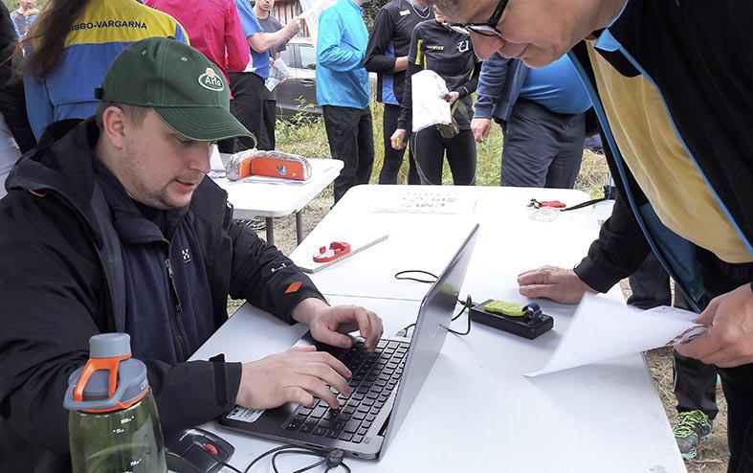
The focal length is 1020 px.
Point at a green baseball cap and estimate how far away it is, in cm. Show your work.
Pixel: (175, 89)
Edges: (116, 58), (255, 139)
Apparent size = √((255 - 116)² + (139 - 58)²) = 161 px
True size ≈ 23.7 cm
Distance from the camera = focal length · true size / apparent size = 1020 · 23.7 / 161 = 150.1 cm
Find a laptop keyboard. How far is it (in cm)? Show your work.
Pixel: (362, 396)
Edges: (315, 435), (406, 342)
Apparent size = √((406 - 315)² + (435 - 342)²) = 130 px
True size ≈ 17.7 cm
Distance from the camera = focal length · true size / apparent size = 1020 · 17.7 / 130 = 138.9 cm
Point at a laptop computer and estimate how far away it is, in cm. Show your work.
Pixel: (368, 380)
Edges: (292, 443), (477, 233)
Apparent size = √((477 - 292)² + (443 - 233)²) = 280 px
True size ≈ 37.0 cm
Distance from the camera = focal length · true size / apparent size = 1020 · 37.0 / 280 = 134.8 cm
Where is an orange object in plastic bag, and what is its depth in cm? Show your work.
Pixel: (268, 166)
Edges: (228, 164), (310, 167)
Apparent size = √((310 - 228)² + (167 - 164)²) = 82 px
True size ≈ 21.1 cm
Distance from the camera = focal length · true size / apparent size = 1020 · 21.1 / 82 = 262.5 cm
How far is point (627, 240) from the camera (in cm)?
161.0
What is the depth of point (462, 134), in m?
3.422
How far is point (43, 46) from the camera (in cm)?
232.8
